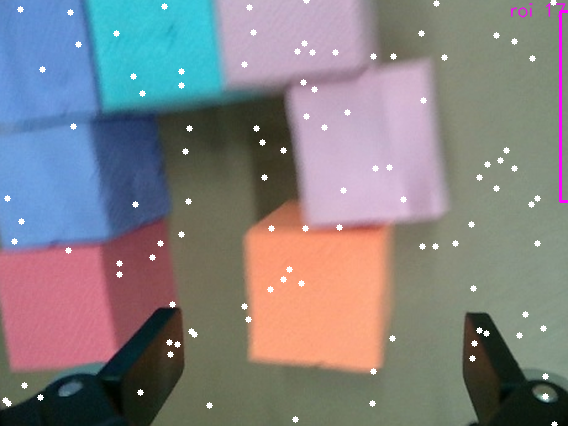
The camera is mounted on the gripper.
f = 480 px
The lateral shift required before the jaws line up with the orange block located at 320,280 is 4 mm left.
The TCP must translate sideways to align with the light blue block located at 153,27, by 76 mm left.
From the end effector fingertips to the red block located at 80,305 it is 135 mm.
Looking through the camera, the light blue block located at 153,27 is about 205 mm away.
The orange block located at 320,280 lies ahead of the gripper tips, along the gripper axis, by 34 mm.
